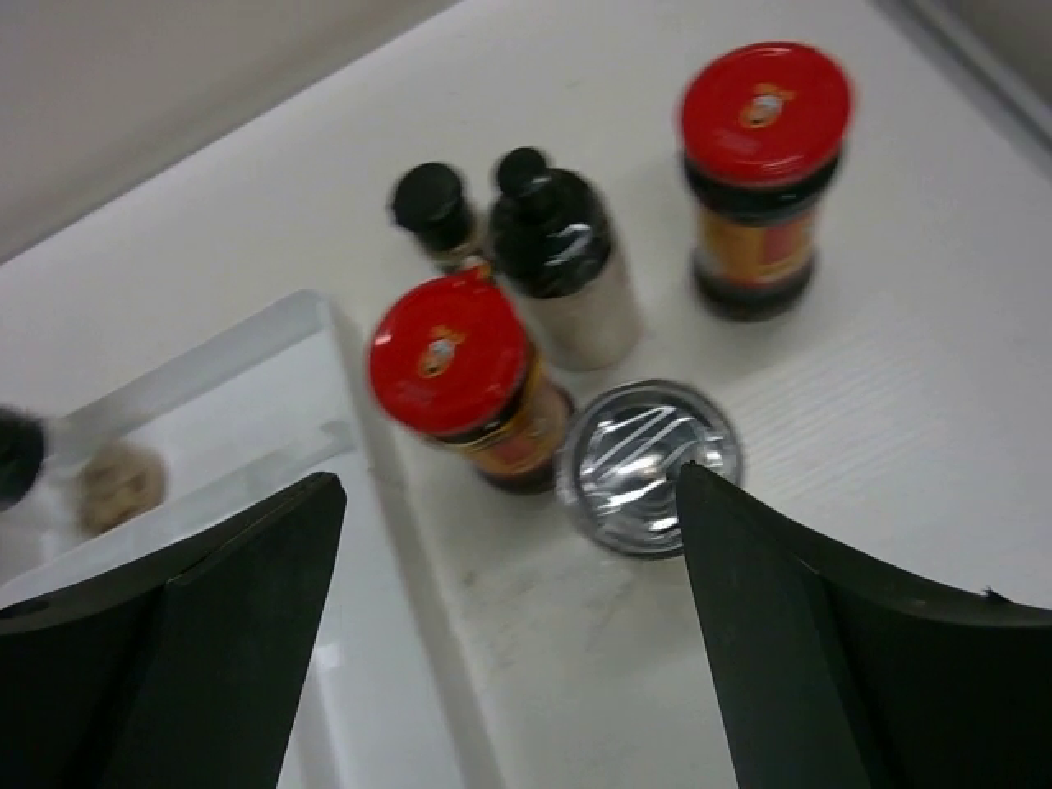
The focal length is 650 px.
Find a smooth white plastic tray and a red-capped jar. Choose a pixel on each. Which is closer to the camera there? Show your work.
Smooth white plastic tray: at (253, 411), depth ≈ 43.2 cm
Red-capped jar: at (765, 114), depth ≈ 24.7 cm
Depths: 24.7 < 43.2
Answer: red-capped jar
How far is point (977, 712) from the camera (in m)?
0.05
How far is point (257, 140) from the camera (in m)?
0.53
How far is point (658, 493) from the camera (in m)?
0.21
